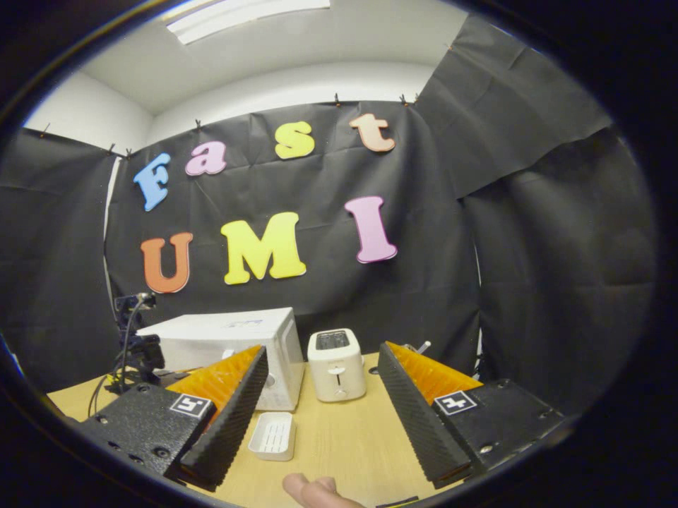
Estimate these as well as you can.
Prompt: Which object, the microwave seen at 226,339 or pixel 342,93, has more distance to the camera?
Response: pixel 342,93

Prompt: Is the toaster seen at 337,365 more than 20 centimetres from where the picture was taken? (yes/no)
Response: yes

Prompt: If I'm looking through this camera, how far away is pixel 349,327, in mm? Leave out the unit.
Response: 875

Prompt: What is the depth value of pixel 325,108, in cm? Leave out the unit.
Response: 100.6

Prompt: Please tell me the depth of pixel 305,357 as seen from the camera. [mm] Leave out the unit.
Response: 825

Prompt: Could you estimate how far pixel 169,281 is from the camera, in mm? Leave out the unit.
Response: 811

